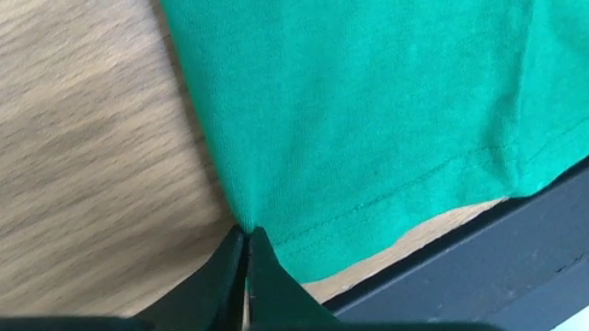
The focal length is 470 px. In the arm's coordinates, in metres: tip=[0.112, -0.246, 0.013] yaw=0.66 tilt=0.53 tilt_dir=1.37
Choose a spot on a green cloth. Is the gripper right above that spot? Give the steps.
Green cloth: pixel (405, 51)
Going straight down, the gripper lands at: (242, 230)
Gap right in the picture ≈ 0.052 m
Gap up in the picture ≈ 0.053 m
Picture right, in the arm's axes = (cos(yaw), sin(yaw)) = (cos(0.66), sin(0.66)) = (0.790, 0.613)
Picture up, in the arm's axes = (-sin(yaw), cos(yaw)) = (-0.613, 0.790)
Move = gap right × picture right + gap up × picture up = 0.052 × (0.790, 0.613) + 0.053 × (-0.613, 0.790) = (0.009, 0.074) m
Target = tip + move = (0.112, -0.246) + (0.009, 0.074) = (0.121, -0.172) m
Distance to move = √(0.009² + 0.074²) = 0.075 m
Lined up (within 0.02 m)? 0.075 ≥ 0.02, so no
